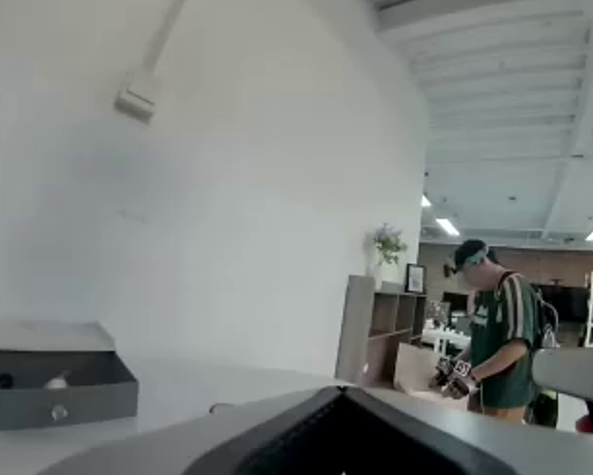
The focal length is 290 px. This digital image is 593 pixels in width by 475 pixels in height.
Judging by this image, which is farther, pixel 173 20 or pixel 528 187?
pixel 528 187

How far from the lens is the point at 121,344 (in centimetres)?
59.4

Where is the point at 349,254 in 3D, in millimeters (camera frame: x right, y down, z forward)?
(234, 77, 1276)

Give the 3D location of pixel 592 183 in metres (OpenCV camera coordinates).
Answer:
(3.157, -0.631, 2.215)

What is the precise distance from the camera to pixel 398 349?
156.1 cm

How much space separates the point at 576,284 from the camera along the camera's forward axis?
10.781ft

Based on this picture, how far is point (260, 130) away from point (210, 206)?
0.291 metres

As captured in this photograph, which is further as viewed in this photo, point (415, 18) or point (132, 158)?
point (415, 18)

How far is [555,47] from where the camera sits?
1.228 m

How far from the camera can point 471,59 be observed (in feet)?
5.241

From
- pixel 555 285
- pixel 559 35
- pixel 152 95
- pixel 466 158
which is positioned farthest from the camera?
pixel 555 285

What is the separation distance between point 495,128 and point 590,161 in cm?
105.8

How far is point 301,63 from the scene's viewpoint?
0.993 metres

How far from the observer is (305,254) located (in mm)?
1052

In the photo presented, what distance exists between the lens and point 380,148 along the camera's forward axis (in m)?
1.475

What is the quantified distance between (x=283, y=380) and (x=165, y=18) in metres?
0.924

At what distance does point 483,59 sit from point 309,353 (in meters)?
2.102

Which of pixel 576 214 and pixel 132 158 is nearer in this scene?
pixel 132 158

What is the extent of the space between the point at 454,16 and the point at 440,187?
2689 mm

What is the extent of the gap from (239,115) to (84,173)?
44.2 centimetres

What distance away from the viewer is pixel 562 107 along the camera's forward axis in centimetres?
163.7

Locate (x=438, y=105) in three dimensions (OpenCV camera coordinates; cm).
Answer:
(115.9, -112.1, 215.2)

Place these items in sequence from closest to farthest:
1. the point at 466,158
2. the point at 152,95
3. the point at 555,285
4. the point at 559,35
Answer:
1. the point at 152,95
2. the point at 559,35
3. the point at 466,158
4. the point at 555,285
